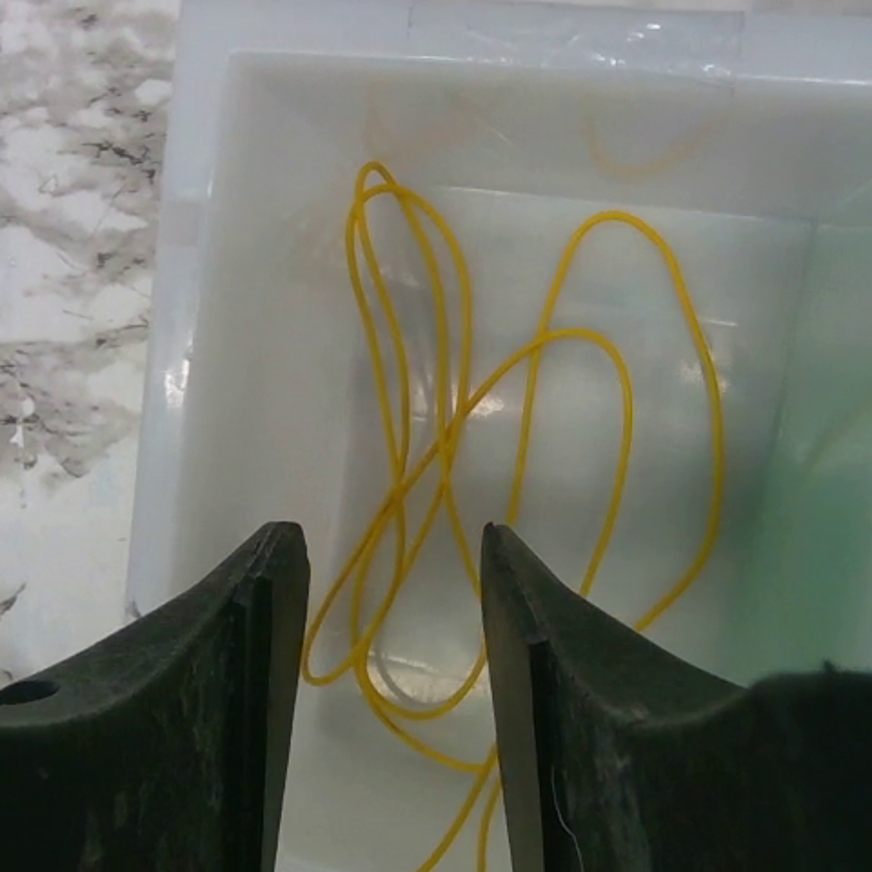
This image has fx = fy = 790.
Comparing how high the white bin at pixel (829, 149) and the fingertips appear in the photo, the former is higher.
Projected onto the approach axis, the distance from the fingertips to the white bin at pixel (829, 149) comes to 2.7 cm.
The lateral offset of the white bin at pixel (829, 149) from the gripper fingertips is 6.7 cm right.
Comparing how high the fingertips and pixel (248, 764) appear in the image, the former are higher.
